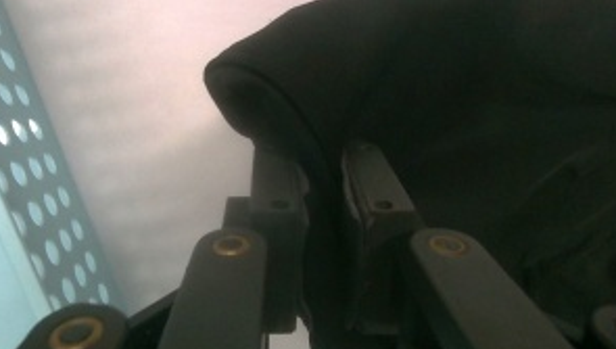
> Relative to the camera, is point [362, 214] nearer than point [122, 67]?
yes
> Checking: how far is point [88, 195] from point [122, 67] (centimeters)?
Close to 6.2 cm.
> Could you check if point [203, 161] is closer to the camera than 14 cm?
no
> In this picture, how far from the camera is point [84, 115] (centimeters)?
That's 20.0 cm.
